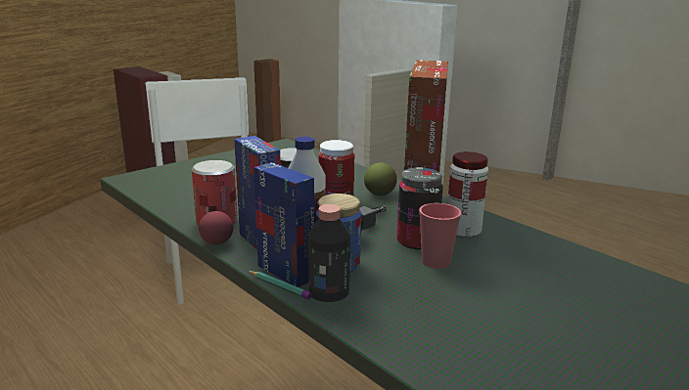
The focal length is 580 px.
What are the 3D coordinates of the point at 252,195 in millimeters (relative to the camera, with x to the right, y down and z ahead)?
(-150, 0, 953)

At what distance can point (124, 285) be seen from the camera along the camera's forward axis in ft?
8.471

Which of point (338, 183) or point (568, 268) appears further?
point (338, 183)

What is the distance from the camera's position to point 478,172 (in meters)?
0.986

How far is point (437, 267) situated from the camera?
0.927 meters

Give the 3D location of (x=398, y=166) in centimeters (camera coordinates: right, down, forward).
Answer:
(22.7, -11.9, 241.6)

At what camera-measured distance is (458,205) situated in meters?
1.013

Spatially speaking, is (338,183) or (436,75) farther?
(338,183)

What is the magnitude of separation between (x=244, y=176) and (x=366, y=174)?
12.37 inches

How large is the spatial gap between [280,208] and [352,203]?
11.2 cm

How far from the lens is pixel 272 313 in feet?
7.839

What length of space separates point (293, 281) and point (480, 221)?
364mm

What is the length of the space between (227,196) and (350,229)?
275mm

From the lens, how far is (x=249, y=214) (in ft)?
3.218

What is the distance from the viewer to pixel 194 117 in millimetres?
2587

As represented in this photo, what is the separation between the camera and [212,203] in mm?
1032

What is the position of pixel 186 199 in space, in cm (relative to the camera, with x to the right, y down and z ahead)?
(-31.7, 1.0, 118.5)

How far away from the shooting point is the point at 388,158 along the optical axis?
2.356 meters

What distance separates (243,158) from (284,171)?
130 mm

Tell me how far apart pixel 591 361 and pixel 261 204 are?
50.3 centimetres
